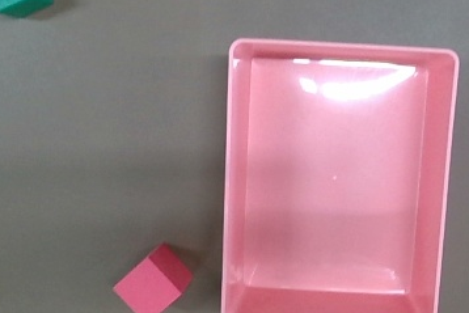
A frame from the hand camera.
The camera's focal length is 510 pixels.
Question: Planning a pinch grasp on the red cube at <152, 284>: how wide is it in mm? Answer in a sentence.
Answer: I'd put it at 79 mm.

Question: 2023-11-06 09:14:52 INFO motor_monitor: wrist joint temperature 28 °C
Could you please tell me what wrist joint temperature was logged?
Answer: The logged wrist joint temperature was 28 °C.

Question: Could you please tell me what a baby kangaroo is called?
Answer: A baby kangaroo is called a joey.

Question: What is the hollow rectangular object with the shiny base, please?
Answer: It is an empty pink plastic bin.

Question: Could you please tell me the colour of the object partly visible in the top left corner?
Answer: Green

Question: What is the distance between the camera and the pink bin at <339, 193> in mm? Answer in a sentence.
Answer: It's roughly 641 mm from the lens.

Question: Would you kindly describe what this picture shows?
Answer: An empty pink plastic bin sits on a grey surface with a pinkish-red block beside it and part of a green object in the top left corner.

